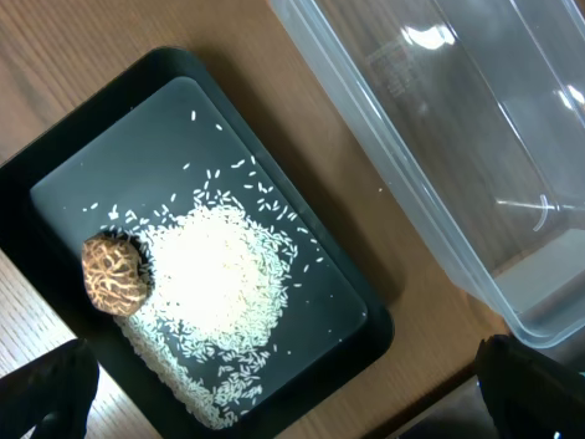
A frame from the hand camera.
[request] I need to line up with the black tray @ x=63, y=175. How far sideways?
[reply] 17.5 centimetres left.
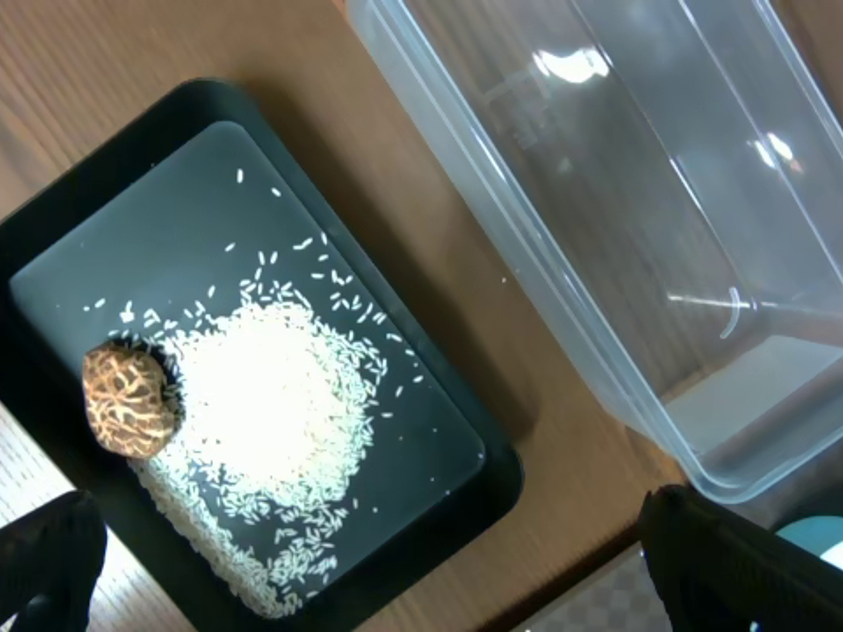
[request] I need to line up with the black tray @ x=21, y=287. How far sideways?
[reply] 19.5 centimetres left.
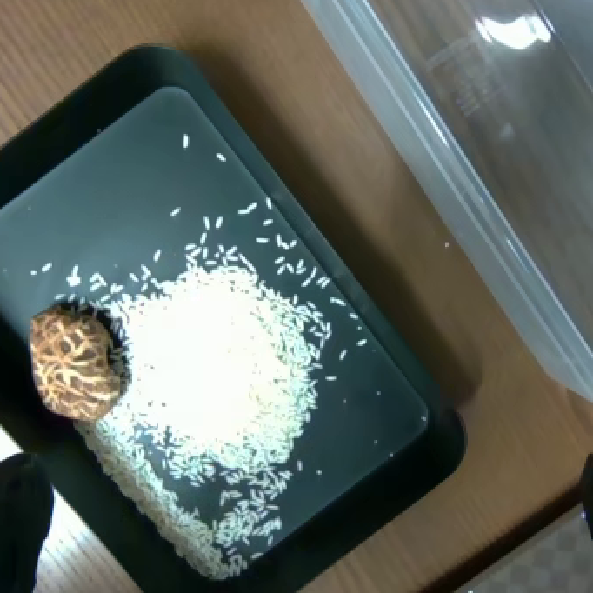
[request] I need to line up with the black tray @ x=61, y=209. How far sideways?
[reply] 14.3 centimetres left.
